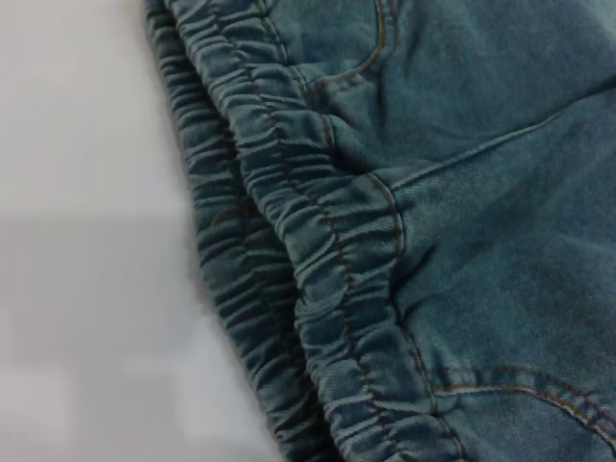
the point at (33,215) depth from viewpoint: 8.2 inches
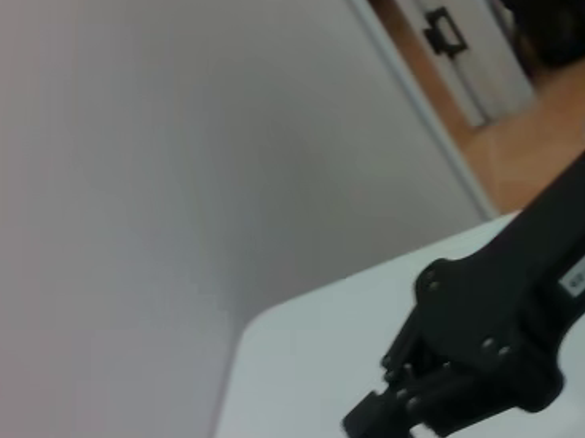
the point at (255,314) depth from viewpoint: 28.8 inches
